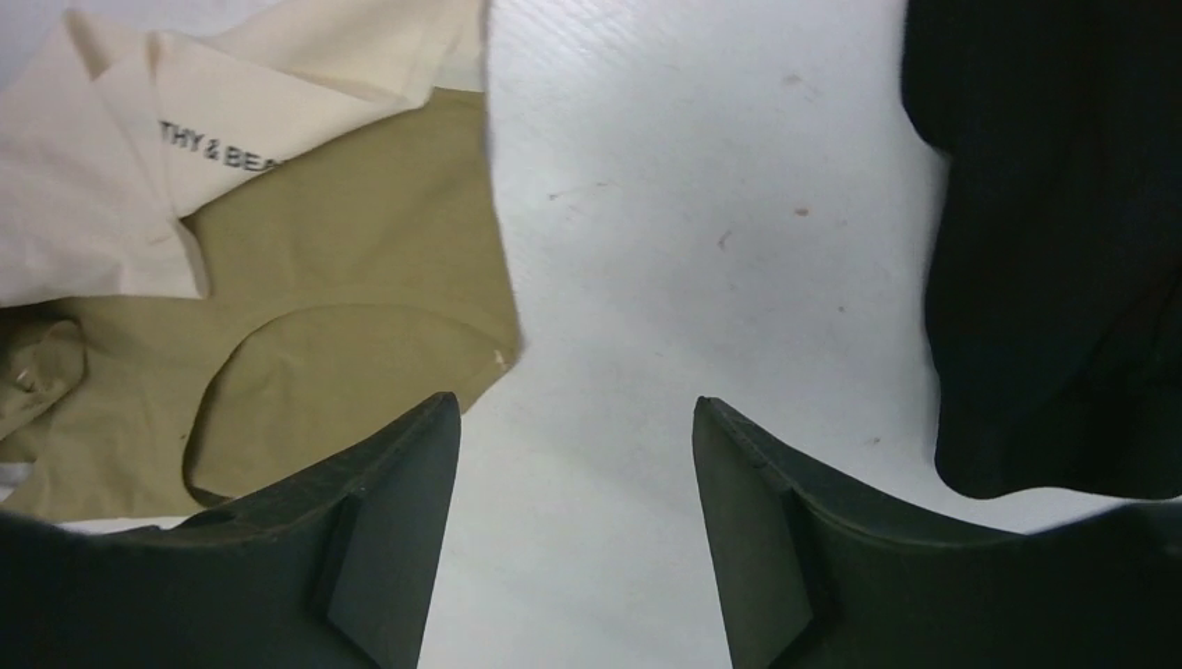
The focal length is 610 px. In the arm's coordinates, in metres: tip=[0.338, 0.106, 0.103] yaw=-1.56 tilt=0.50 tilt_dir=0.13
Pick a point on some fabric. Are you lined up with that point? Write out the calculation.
Fabric: at (354, 319)
Going straight down, the gripper lands at: (593, 291)
Offset right in the picture: about -0.096 m
Offset up in the picture: about -0.012 m
Picture right, in the arm's axes = (cos(yaw), sin(yaw)) = (cos(-1.56), sin(-1.56)) = (0.011, -1.000)
Picture up, in the arm's axes = (-sin(yaw), cos(yaw)) = (1.000, 0.011)
Move = offset right * picture right + offset up * picture up = -0.096 * (0.011, -1.000) + (-0.012) * (1.000, 0.011) = (-0.013, 0.096) m
New position = tip + move = (0.338, 0.106) + (-0.013, 0.096) = (0.325, 0.202) m
Distance to move = sqrt((-0.013)^2 + 0.096^2) = 0.097 m
Lined up (within 0.02 m)? 0.097 >= 0.02, so no
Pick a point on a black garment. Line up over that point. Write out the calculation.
Black garment: at (1040, 77)
Going straight down, the gripper lands at: (593, 291)
Offset right in the picture: about 0.144 m
Offset up in the picture: about 0.077 m
Picture right, in the arm's axes = (cos(yaw), sin(yaw)) = (cos(-1.56), sin(-1.56)) = (0.011, -1.000)
Picture up, in the arm's axes = (-sin(yaw), cos(yaw)) = (1.000, 0.011)
Move = offset right * picture right + offset up * picture up = 0.144 * (0.011, -1.000) + 0.077 * (1.000, 0.011) = (0.079, -0.143) m
New position = tip + move = (0.338, 0.106) + (0.079, -0.143) = (0.417, -0.037) m
Distance to move = sqrt(0.079^2 + (-0.143)^2) = 0.163 m
Lined up already (within 0.02 m)? 0.163 >= 0.02, so no
